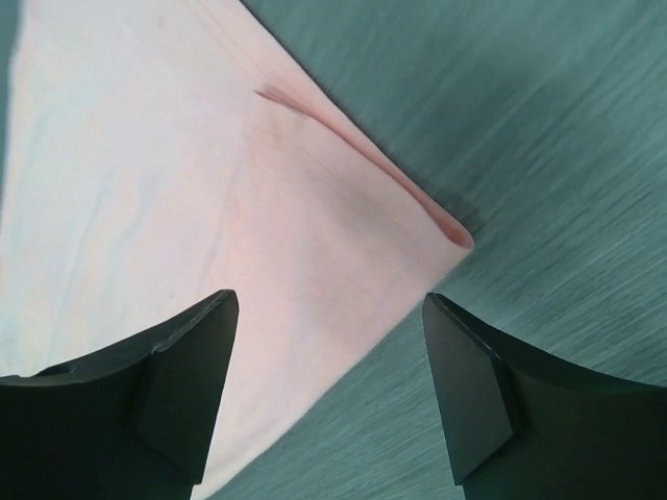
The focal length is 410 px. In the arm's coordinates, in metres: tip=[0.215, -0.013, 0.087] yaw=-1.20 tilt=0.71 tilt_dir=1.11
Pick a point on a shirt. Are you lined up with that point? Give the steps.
Shirt: at (156, 188)
Spot straight below the gripper: (402, 239)
Offset right in the image ≈ -0.181 m
Offset up in the image ≈ 0.007 m
Image right, in the arm's axes = (cos(yaw), sin(yaw)) = (cos(-1.20), sin(-1.20)) = (0.362, -0.932)
Image up, in the arm's axes = (-sin(yaw), cos(yaw)) = (0.932, 0.362)
Move = offset right · image right + offset up · image up = -0.181 · (0.362, -0.932) + 0.007 · (0.932, 0.362) = (-0.059, 0.171) m
Goal = tip + move = (0.215, -0.013) + (-0.059, 0.171) = (0.156, 0.158) m
Length of the move = √((-0.059)² + 0.171²) = 0.181 m
Lined up (within 0.02 m)? 0.181 ≥ 0.02, so no
